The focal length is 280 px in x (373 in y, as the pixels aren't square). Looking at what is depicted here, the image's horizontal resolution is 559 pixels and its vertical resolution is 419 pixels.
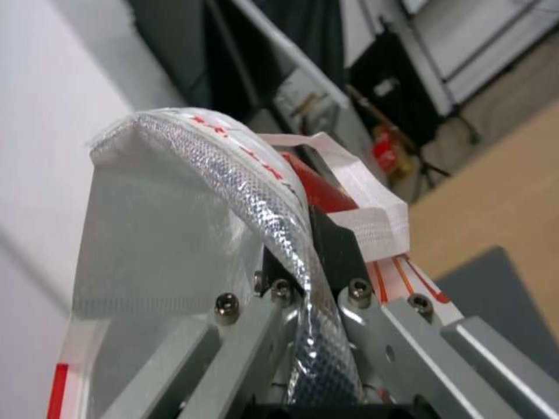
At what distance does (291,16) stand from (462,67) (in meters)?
1.922

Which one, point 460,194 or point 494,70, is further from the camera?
point 494,70

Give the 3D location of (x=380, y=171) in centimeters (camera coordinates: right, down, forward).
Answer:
(82.7, -24.7, 231.1)

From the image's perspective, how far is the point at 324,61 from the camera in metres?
1.114

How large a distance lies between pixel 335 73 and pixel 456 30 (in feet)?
5.778

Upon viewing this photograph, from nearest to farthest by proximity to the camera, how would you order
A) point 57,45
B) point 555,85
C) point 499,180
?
1. point 499,180
2. point 57,45
3. point 555,85

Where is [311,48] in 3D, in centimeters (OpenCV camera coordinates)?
(12.6, -48.4, 110.8)

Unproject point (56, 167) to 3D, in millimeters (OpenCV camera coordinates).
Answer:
(-671, -100, 838)

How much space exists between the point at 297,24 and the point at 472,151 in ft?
5.106

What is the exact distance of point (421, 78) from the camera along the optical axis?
2353 millimetres

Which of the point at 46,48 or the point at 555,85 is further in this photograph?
the point at 555,85

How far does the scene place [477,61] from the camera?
2262 mm

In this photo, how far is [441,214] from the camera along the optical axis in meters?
0.606

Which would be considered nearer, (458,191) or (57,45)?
(458,191)

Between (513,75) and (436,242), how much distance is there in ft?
7.719

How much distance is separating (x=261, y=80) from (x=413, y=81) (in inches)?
70.89

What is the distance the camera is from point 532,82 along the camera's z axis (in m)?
1.928

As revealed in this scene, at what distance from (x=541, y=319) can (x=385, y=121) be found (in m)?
2.365

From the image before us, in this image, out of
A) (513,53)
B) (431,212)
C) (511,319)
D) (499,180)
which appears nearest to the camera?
(511,319)

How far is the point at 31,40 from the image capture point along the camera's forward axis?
79.3 centimetres

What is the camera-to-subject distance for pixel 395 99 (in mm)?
2441

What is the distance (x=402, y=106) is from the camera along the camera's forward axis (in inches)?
96.75

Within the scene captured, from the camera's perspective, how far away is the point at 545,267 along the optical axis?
0.378 metres
